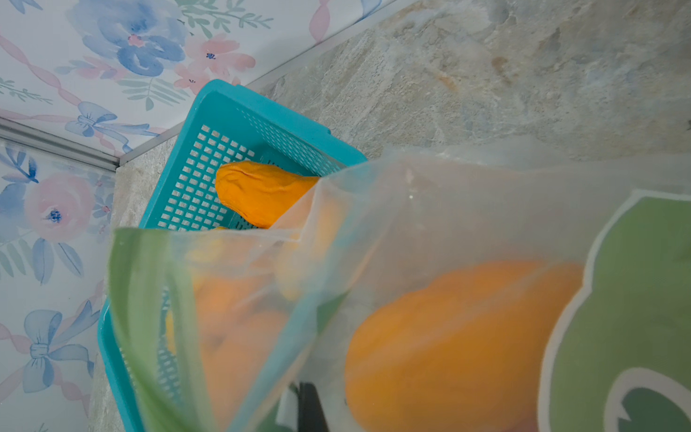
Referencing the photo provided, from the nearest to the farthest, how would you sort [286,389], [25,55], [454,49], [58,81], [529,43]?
[286,389] < [529,43] < [454,49] < [25,55] < [58,81]

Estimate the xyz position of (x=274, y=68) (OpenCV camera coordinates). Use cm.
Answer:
(-11.3, -21.2, 47.6)

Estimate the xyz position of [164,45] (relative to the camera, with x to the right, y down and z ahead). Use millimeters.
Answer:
(-256, -223, 413)

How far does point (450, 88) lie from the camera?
0.331 m

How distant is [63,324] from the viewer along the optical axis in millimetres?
579

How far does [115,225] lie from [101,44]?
14.08 inches

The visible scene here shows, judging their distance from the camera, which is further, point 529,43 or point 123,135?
point 123,135

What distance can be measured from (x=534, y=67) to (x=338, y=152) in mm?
191

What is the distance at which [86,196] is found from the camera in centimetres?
65.0

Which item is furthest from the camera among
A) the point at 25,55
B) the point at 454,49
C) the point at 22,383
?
the point at 22,383

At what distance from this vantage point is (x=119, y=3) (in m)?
0.350

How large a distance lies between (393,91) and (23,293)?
746 mm

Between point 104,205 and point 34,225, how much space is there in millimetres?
141

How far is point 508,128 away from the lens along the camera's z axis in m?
0.300

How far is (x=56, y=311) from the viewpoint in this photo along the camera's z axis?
22.51 inches

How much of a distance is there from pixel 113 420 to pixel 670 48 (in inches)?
31.76

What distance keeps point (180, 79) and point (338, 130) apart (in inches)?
11.48

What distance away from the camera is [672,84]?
25.8cm

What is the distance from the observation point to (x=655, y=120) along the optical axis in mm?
258

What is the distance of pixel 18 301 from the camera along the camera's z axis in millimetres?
521

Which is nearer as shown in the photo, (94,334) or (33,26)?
(33,26)

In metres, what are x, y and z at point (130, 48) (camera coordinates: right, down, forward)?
(-0.306, -0.222, 0.410)

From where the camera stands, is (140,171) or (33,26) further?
(140,171)
